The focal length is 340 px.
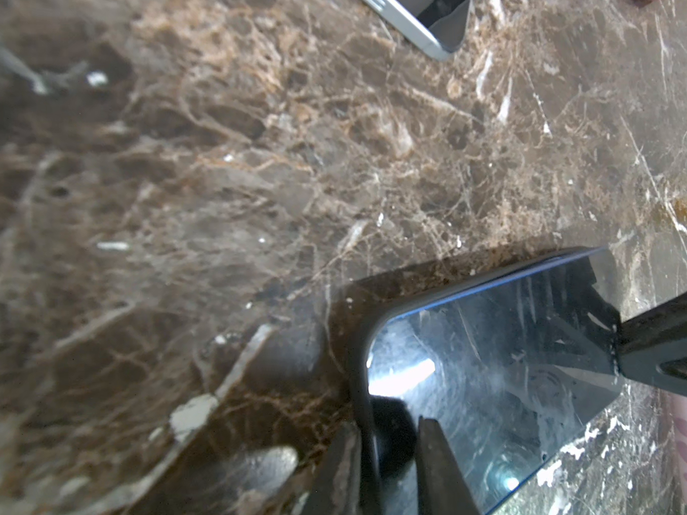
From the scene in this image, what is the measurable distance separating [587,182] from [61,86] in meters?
0.219

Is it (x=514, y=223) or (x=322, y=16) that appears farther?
(x=514, y=223)

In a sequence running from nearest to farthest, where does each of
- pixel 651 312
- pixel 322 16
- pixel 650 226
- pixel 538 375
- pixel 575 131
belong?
pixel 322 16, pixel 538 375, pixel 651 312, pixel 575 131, pixel 650 226

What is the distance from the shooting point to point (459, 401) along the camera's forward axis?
10.4 cm

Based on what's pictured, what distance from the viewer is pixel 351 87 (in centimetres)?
10.5

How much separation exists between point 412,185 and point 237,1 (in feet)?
0.225

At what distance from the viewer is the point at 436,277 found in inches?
4.69

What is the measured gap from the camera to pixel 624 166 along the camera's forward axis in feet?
0.661

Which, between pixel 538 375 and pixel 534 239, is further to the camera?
pixel 534 239

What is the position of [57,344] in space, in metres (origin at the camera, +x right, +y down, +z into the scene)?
(-0.053, 0.015, 0.073)

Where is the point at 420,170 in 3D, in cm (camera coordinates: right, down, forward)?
(2.8, -2.9, 11.7)

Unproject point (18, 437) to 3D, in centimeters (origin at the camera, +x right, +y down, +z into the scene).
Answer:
(-5.7, 3.0, 7.0)

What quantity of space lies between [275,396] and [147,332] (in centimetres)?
3.3

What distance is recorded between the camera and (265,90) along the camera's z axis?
0.093 meters

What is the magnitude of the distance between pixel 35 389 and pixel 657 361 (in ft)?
0.691

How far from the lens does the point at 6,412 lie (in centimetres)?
7.0

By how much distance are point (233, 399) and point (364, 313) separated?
0.040 meters

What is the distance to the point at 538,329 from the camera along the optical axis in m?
0.122

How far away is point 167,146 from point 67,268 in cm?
3.0

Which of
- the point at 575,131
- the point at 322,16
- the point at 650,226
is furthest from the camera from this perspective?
the point at 650,226

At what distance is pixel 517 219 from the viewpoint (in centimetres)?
14.3

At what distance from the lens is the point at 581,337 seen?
0.447 feet

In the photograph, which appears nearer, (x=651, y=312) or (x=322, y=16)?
(x=322, y=16)
